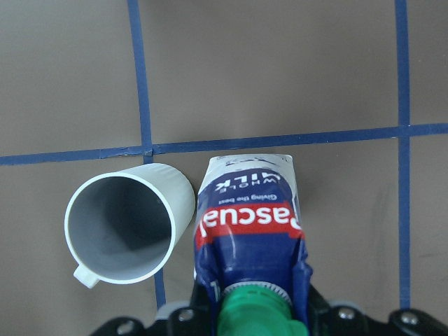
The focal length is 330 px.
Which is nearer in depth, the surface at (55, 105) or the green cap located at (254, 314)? the green cap located at (254, 314)
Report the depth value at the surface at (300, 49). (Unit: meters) approx. 0.30 meters
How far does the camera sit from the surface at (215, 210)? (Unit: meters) approx. 0.15 meters
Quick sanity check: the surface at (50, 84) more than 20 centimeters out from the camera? yes
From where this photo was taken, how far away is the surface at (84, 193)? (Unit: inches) approx. 9 inches
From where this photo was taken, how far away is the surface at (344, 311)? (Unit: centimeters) approx. 11 centimeters
